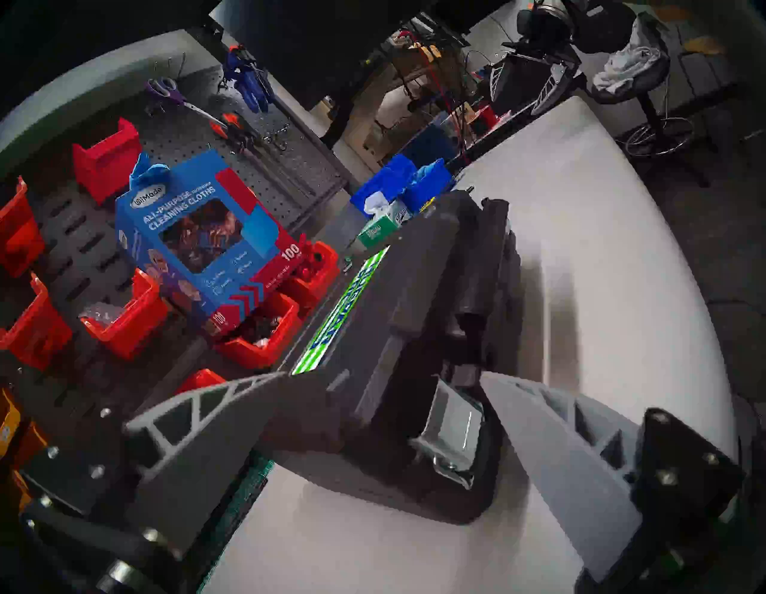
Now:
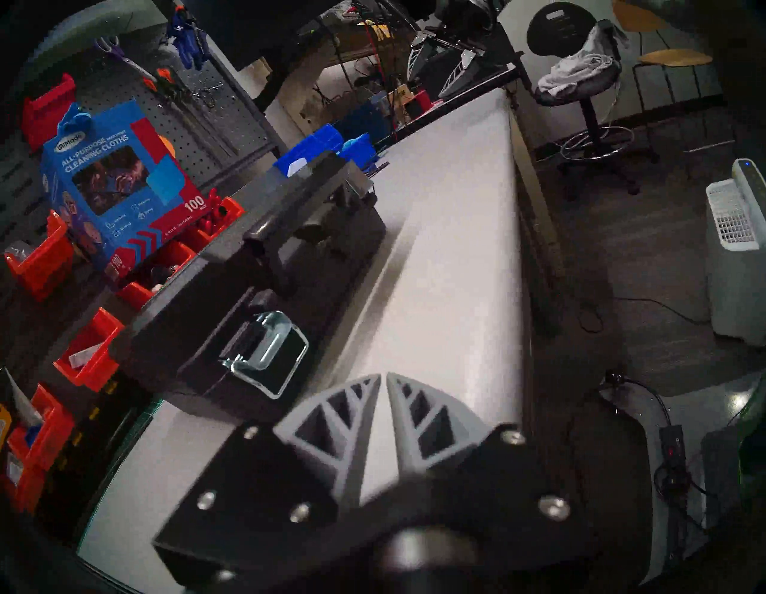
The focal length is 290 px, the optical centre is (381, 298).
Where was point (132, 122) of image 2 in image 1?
[215, 173]
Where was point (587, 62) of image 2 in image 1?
[637, 56]
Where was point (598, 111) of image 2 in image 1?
[655, 104]
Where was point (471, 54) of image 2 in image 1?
[561, 68]
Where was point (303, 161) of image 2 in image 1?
[379, 195]
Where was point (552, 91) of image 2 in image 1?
[610, 89]
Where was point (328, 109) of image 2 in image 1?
[388, 137]
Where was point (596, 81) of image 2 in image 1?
[649, 75]
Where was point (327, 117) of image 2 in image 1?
[387, 145]
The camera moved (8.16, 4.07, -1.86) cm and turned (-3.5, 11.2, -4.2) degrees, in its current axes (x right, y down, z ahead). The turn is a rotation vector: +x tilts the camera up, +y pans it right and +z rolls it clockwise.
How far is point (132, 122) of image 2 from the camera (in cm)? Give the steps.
Same point in image 1: (215, 173)
Lens distortion: too large to triangulate
Estimated depth ~ 37.4 cm
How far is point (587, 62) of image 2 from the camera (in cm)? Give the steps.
Same point in image 1: (637, 56)
Lens distortion: too large to triangulate
Estimated depth ~ 115.0 cm
